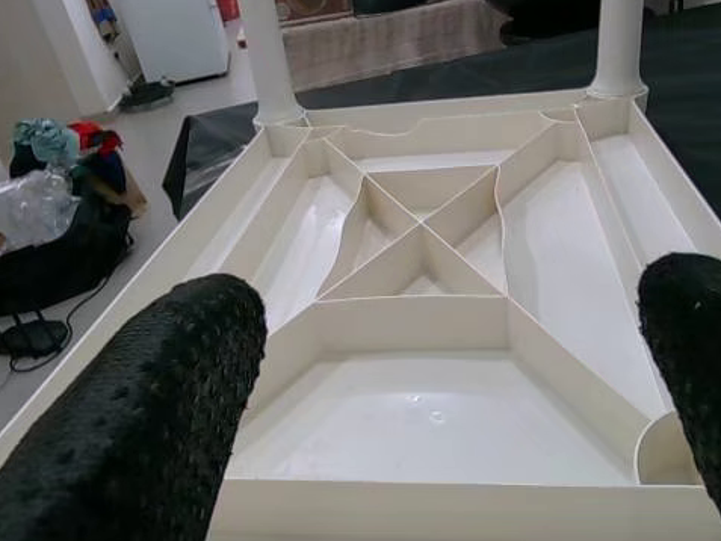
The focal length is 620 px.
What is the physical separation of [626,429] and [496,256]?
0.520ft

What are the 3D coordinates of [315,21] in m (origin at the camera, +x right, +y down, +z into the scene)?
(-0.093, -0.517, 1.271)

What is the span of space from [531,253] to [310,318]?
144 millimetres

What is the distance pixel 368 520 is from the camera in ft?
0.736

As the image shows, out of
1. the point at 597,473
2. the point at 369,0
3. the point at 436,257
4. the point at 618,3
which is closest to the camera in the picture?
the point at 597,473

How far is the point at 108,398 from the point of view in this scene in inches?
2.68

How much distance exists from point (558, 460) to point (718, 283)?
0.173 m

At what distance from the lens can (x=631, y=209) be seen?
0.394 metres

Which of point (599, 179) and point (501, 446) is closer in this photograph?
point (501, 446)

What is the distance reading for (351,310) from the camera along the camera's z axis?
1.041ft

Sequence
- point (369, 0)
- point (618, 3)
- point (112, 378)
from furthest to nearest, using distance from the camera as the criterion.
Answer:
point (369, 0) → point (618, 3) → point (112, 378)

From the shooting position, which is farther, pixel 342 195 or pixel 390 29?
pixel 390 29

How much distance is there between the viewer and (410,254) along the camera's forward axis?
369 mm

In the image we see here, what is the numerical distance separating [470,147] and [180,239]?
259 mm

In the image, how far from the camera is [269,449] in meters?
0.276

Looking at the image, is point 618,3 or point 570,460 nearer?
point 570,460

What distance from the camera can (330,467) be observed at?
0.259 m

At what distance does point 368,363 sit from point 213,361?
0.741 ft

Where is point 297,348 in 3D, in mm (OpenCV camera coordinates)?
(-30, 38, 310)

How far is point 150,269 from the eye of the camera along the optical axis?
0.389m

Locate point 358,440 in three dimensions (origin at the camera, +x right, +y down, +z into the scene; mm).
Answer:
(0, 71, 266)

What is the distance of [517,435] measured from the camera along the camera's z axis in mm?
251

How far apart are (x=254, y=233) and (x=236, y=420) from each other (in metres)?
0.340
